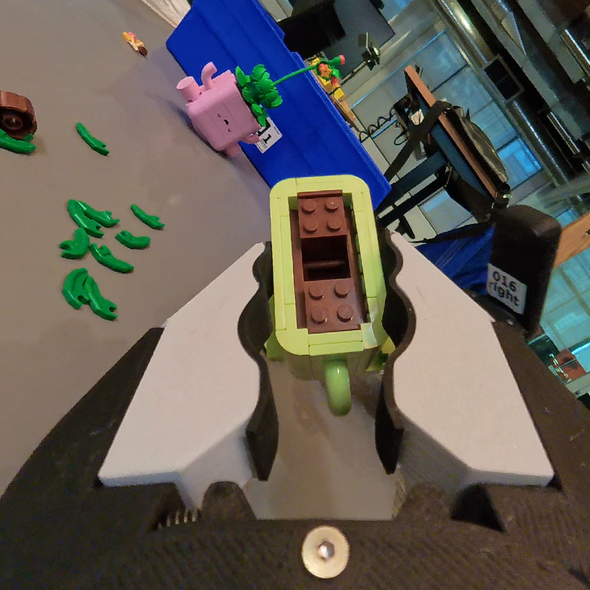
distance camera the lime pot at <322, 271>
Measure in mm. 137 mm
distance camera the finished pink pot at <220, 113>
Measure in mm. 338 mm
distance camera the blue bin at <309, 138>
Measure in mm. 409 mm
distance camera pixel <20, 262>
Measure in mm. 148 mm
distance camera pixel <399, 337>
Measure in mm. 105 mm
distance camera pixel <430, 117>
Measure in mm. 1507 mm
